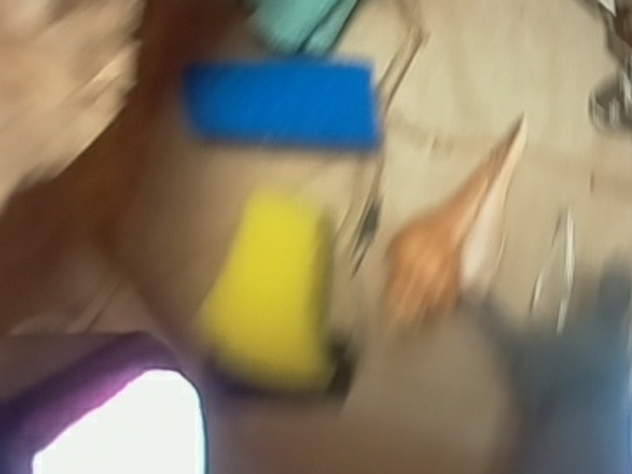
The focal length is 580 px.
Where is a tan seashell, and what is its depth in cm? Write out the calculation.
Location: (458, 265)
Endpoints: (443, 204), (497, 262)
Size in pixels = √((497 − 443)² + (262 − 204)²) = 79 px
Real size ≈ 2.9 cm
Distance from the camera = focal length × real size ÷ size in pixels = 580 × 2.9 ÷ 79 = 21.3 cm
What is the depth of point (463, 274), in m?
0.20
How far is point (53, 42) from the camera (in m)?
0.14
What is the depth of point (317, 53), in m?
0.21
